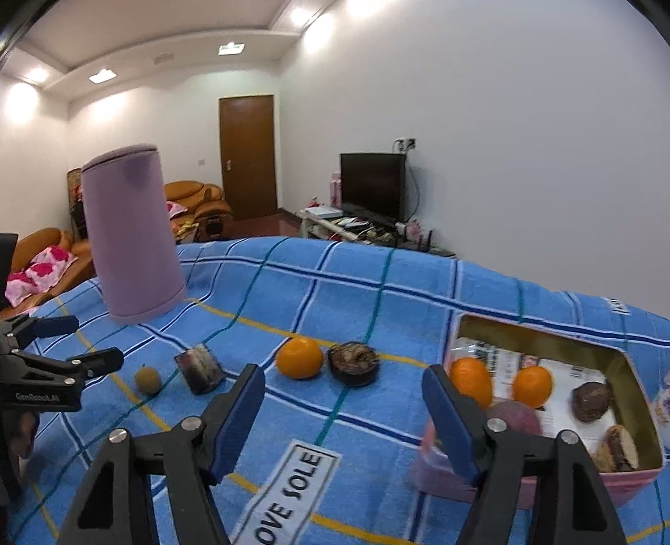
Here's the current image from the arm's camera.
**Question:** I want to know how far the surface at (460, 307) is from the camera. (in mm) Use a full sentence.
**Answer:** The surface at (460, 307) sits 263mm from the camera.

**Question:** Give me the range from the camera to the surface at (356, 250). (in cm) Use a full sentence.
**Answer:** The surface at (356, 250) appears at a camera distance of 33.7cm.

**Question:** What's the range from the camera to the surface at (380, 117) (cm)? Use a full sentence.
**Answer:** The estimated depth of the surface at (380, 117) from the camera is 182.6cm.

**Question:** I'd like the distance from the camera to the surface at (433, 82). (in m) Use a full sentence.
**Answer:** The surface at (433, 82) lies at roughly 1.297m from the camera.

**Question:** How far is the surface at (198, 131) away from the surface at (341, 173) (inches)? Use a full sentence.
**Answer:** Between the surface at (198, 131) and the surface at (341, 173), the distance is 111.3in.

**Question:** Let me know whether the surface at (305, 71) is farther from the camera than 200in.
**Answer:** no

